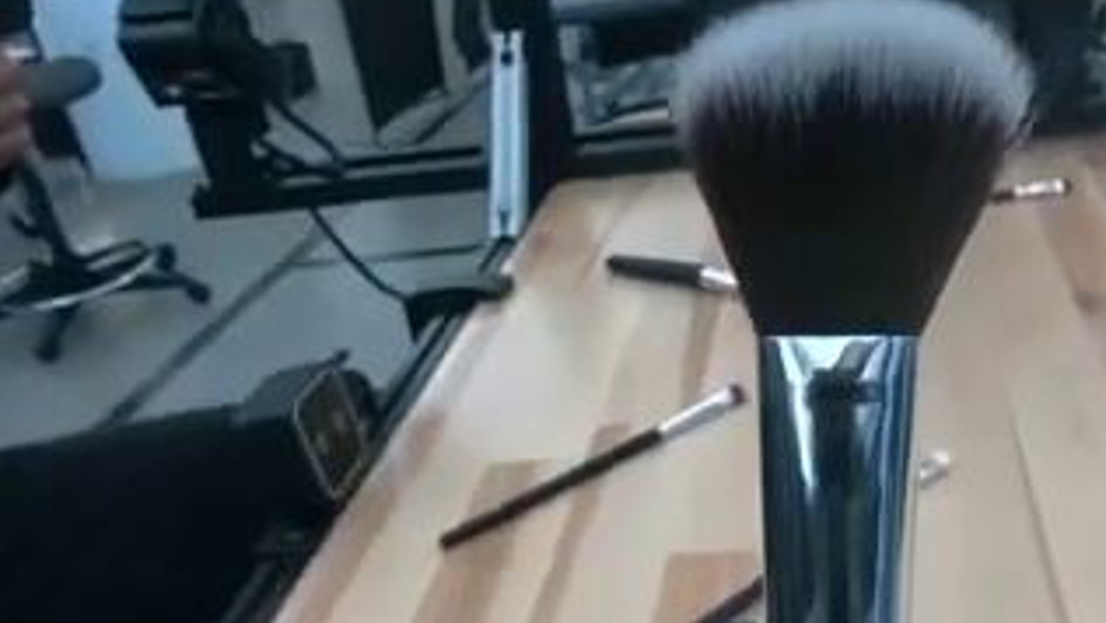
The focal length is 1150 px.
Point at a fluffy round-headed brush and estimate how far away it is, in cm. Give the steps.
Position in the image: (852, 103)
Edge pixels: (692, 163), (1007, 156)
Size in pixels = sqrt((1007 - 692)^2 + (163 - 156)^2) = 315 px
Real size: about 2.5 cm
Depth = focal length * real size / size in pixels = 1150 * 2.5 / 315 = 9.1 cm
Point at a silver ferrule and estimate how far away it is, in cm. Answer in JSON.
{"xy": [827, 544], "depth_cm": 9.4}
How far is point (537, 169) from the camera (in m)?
0.821
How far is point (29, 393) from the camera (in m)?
2.937
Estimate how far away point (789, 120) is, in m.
0.087
